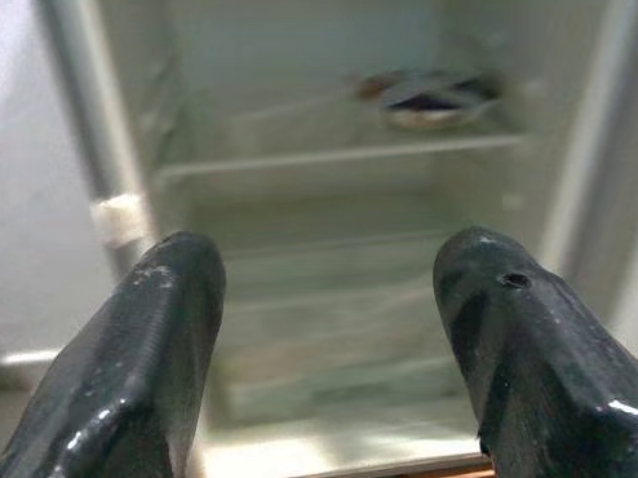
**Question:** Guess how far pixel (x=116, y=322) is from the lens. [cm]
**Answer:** 6.5cm.

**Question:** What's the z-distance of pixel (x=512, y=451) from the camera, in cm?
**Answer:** 7.6cm.

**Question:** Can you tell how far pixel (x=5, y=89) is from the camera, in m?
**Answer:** 0.763m.

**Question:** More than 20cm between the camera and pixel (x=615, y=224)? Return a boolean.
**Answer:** True

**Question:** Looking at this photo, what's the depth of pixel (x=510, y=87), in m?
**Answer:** 0.555m.

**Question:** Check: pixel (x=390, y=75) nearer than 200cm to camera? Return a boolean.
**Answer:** True

